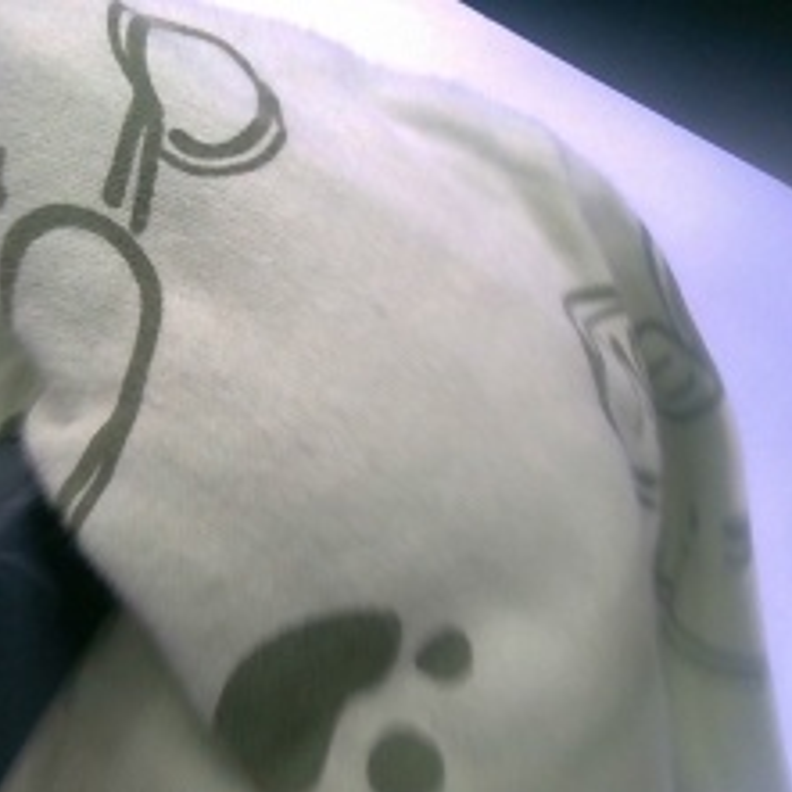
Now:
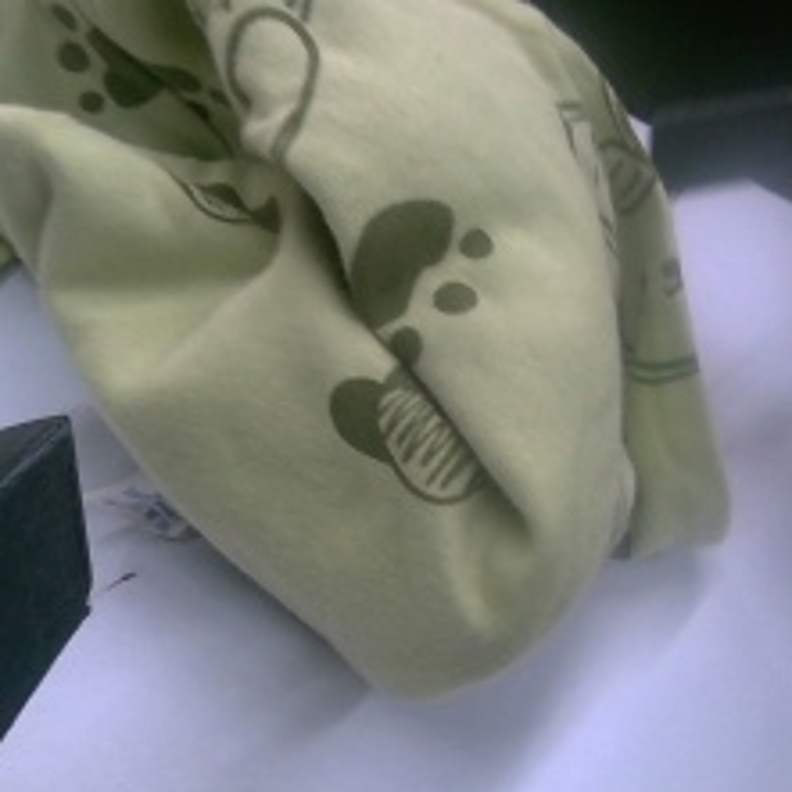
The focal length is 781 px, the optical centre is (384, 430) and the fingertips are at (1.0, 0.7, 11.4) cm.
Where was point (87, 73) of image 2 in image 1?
out of view
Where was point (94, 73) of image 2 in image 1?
out of view
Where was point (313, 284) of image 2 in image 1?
[159, 717]
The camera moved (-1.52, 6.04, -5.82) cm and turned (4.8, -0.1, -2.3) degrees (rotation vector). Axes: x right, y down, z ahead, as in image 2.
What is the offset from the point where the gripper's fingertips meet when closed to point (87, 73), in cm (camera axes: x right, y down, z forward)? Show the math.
Match in image 1: out of view, so can't triangulate
Depth ≈ 19.9 cm
Right of the camera = (x − centre x) × depth ÷ focal length = (87 − 384) × 19.9 ÷ 781 = -7.6 cm
Down from the camera = (y − centre y) × depth ÷ focal length = (73 − 430) × 19.9 ÷ 781 = -9.1 cm
From the fingertips = (right, down, depth) − fingertips = (-7.6, -9.1, 19.9) − (1.0, 0.7, 11.4) = (-8.6, -9.8, 8.5) cm
Between the fingers? no
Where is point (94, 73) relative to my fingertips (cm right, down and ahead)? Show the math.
Match in image 1: out of view, so can't triangulate
Depth ≈ 19.9 cm
Right of the camera = (x − centre x) × depth ÷ focal length = (94 − 384) × 19.9 ÷ 781 = -7.4 cm
Down from the camera = (y − centre y) × depth ÷ focal length = (73 − 430) × 19.9 ÷ 781 = -9.1 cm
From the fingertips = (right, down, depth) − fingertips = (-7.4, -9.1, 19.9) − (1.0, 0.7, 11.4) = (-8.4, -9.8, 8.5) cm
Between the fingers? no
